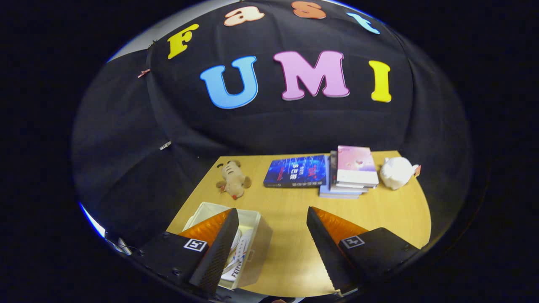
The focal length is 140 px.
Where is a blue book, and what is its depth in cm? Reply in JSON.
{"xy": [295, 171], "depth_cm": 58.0}
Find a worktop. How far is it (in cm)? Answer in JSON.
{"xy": [294, 210], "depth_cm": 46.6}
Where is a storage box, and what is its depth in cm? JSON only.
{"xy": [258, 235], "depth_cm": 28.4}
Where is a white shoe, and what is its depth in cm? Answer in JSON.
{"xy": [238, 256], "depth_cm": 32.1}
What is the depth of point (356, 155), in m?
0.523
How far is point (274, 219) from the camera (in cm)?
45.1
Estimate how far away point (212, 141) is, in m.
0.939
